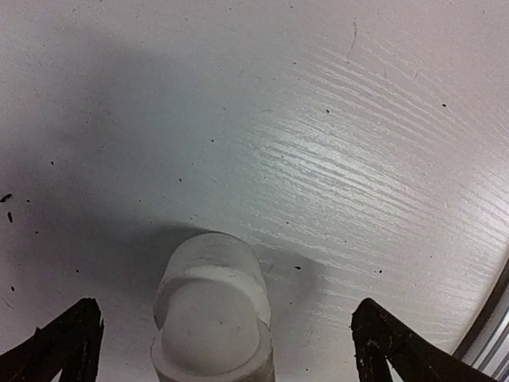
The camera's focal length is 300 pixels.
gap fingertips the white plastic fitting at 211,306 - 2.6 centimeters
